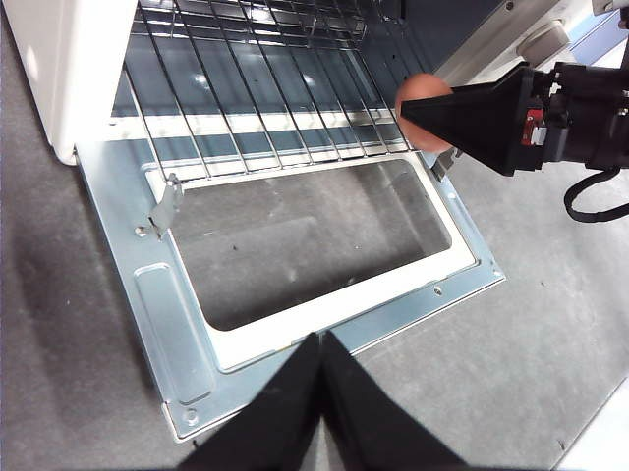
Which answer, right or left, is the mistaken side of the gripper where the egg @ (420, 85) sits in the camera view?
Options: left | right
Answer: left
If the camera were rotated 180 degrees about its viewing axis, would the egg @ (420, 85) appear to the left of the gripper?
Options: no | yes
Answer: yes
